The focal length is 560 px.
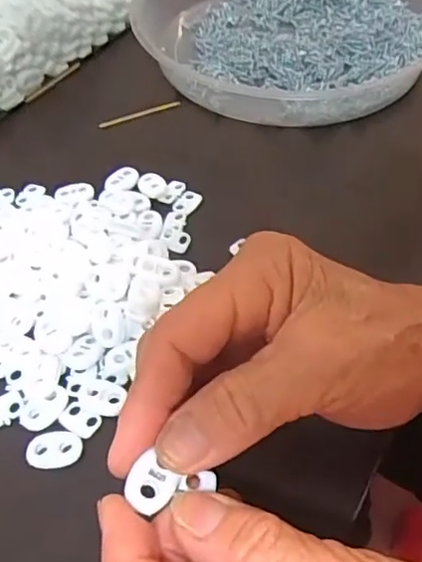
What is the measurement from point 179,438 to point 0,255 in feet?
0.604

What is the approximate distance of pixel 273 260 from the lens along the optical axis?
181mm

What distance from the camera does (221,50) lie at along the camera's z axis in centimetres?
44.8

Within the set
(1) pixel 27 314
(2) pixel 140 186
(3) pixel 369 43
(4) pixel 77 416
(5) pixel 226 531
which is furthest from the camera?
(3) pixel 369 43

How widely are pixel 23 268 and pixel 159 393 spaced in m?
0.159

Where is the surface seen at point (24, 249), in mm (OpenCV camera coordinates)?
(-96, -16, 320)

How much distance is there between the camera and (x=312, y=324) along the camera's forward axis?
0.168 m

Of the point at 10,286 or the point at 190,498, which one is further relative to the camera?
the point at 10,286

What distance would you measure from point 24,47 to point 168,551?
0.354 meters

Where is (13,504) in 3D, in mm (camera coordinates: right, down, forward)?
(-79, 93, 246)

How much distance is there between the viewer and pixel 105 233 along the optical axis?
1.046 ft

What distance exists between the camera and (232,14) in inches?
19.12

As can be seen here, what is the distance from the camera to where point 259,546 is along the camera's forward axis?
15.7 cm

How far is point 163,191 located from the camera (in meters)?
0.350

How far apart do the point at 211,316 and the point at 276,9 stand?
0.390m

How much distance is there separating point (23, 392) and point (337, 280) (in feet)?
0.547

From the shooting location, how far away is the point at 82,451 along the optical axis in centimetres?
25.4

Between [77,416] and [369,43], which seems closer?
[77,416]

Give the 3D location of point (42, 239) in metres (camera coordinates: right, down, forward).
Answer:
(-0.089, -0.022, 0.325)

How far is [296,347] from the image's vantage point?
166mm

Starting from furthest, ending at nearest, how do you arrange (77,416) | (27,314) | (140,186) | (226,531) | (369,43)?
(369,43) > (140,186) > (27,314) > (77,416) > (226,531)

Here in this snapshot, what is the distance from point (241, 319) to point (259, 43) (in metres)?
0.331

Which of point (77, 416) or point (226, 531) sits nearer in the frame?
point (226, 531)
